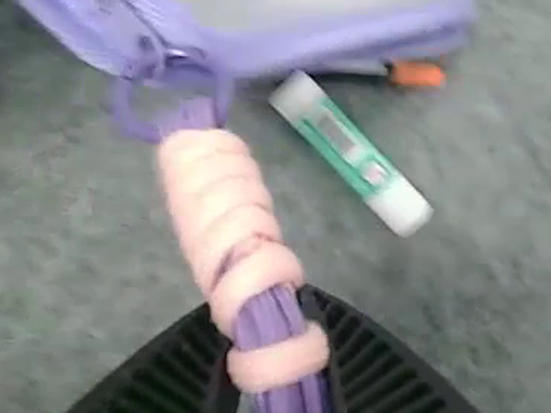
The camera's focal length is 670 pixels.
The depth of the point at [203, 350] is 4.4 inches.
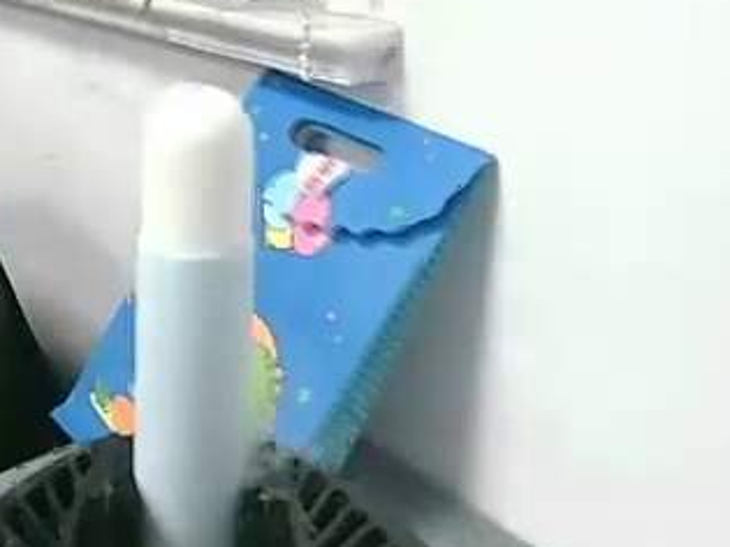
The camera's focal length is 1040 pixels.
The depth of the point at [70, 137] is 37.7 inches.
